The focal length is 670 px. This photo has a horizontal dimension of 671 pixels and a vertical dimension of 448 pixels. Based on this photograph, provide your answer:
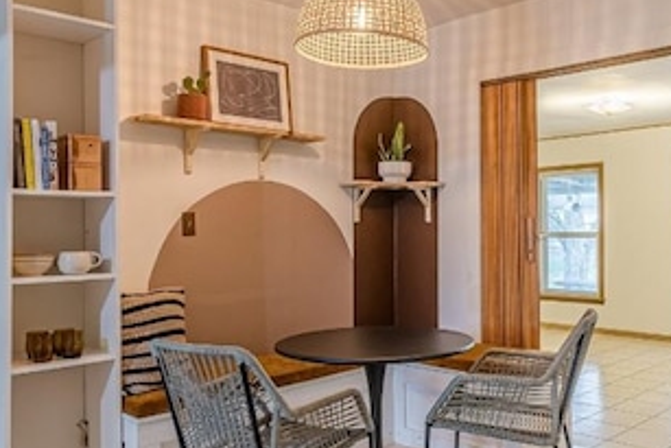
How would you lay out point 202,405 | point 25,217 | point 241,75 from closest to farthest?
point 202,405, point 25,217, point 241,75

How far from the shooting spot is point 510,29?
3.55 meters

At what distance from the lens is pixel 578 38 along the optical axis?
325cm

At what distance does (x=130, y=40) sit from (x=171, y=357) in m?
1.66

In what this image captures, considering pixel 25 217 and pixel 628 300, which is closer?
pixel 25 217

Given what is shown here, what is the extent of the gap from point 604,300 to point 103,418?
5.79m

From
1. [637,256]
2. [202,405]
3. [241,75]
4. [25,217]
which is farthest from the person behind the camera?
[637,256]

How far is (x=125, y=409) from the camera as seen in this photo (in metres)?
2.84

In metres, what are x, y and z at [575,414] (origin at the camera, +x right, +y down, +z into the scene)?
(1.57, 1.24, 4.20)

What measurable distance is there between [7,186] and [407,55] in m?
1.55

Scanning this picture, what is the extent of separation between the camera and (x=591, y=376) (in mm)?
5210

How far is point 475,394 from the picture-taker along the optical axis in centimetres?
290

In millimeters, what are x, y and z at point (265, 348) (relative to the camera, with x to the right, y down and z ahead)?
(-357, 665, 3621)

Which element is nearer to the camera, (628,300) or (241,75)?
(241,75)

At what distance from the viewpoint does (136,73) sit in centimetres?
319

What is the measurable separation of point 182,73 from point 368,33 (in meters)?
1.37

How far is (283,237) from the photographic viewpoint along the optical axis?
3.70 meters

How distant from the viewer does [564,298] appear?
757 cm

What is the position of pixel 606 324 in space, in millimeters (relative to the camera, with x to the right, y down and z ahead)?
(3032, 1121, 7157)

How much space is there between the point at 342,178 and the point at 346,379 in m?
1.19

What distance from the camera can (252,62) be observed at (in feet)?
11.7

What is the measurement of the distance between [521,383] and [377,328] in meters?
0.85

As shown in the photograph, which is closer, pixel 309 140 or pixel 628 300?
pixel 309 140
